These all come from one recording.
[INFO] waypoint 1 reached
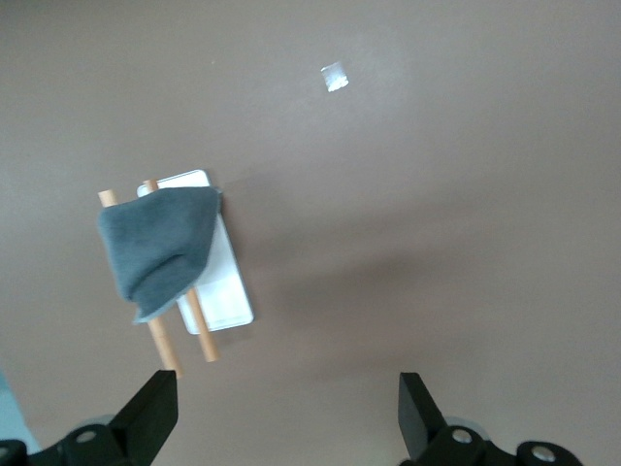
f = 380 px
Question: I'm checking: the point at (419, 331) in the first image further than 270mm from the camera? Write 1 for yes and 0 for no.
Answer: 1

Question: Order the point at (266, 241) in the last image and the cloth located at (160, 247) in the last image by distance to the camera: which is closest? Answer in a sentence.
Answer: In the depth comparison of the point at (266, 241) in the last image and the cloth located at (160, 247) in the last image, the closer one is the cloth located at (160, 247) in the last image.

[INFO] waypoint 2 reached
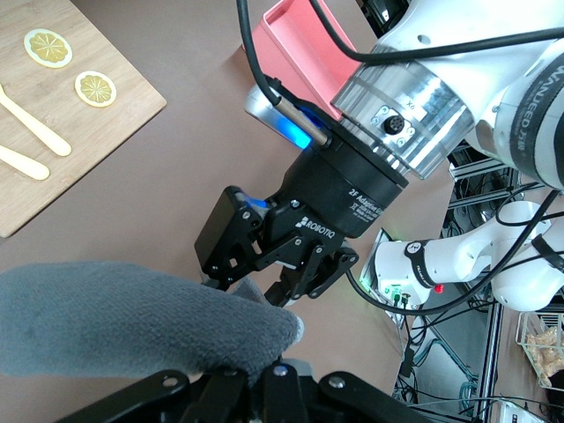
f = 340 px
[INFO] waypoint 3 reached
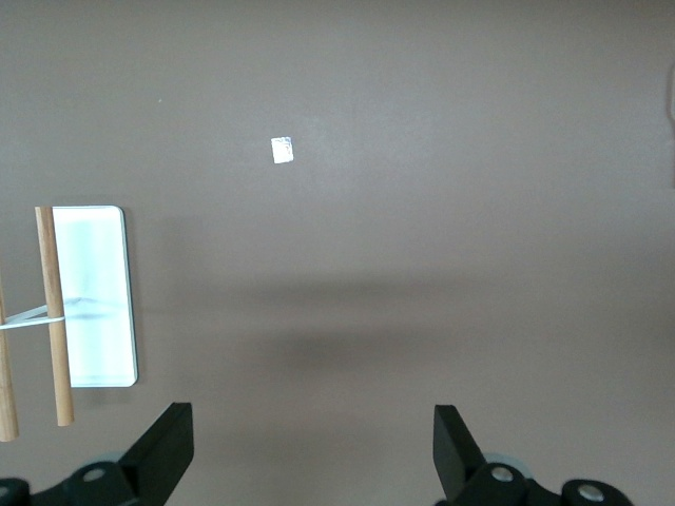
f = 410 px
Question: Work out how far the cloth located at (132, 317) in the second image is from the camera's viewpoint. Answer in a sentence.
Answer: Looking through the camera, the cloth located at (132, 317) in the second image is about 146mm away.

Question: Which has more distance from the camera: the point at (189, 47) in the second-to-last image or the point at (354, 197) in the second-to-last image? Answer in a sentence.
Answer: Of the point at (354, 197) in the second-to-last image and the point at (189, 47) in the second-to-last image, the more remote from the camera is the point at (189, 47) in the second-to-last image.

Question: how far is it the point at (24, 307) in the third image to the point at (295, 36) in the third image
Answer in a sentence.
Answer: In the real scene, the point at (24, 307) in the third image and the point at (295, 36) in the third image are separated by 499mm, point to point.

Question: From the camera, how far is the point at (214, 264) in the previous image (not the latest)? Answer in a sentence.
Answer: The z-distance from the camera to the point at (214, 264) in the previous image (not the latest) is 303mm.

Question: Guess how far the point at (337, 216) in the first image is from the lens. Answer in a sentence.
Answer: The point at (337, 216) in the first image lies at roughly 531mm from the camera.

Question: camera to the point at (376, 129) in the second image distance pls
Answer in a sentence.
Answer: By my estimate, the point at (376, 129) in the second image is 264mm from the camera.

